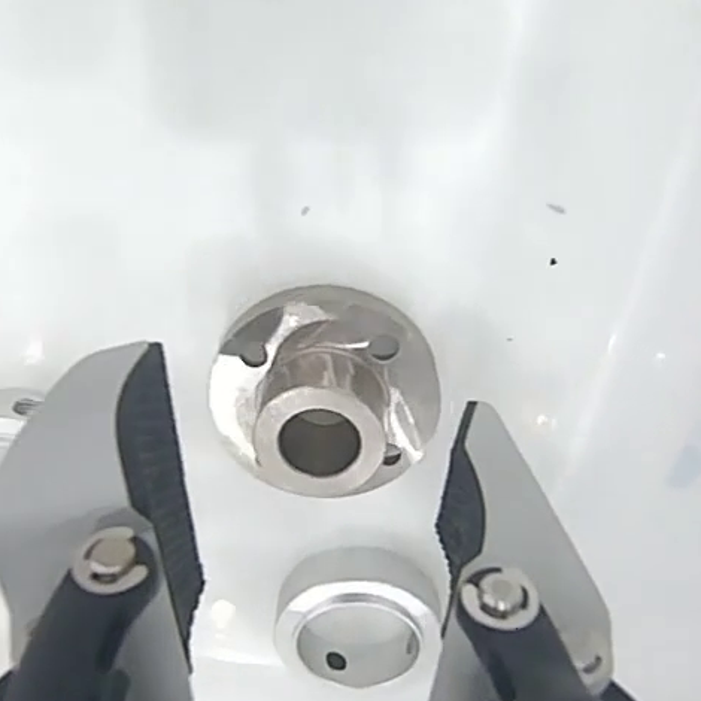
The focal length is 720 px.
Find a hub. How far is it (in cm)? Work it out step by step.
Position in the image: (333, 372)
Opposite edges: (209, 391), (439, 391)
Span in pixels = 439 - 209 = 230 px
True span ~ 5.4 cm
Depth = focal length * true span / span in pixels = 720 * 5.4 / 230 = 16.9 cm
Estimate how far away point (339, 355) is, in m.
0.157
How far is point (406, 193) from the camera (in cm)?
15.4
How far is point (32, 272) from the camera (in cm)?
17.1
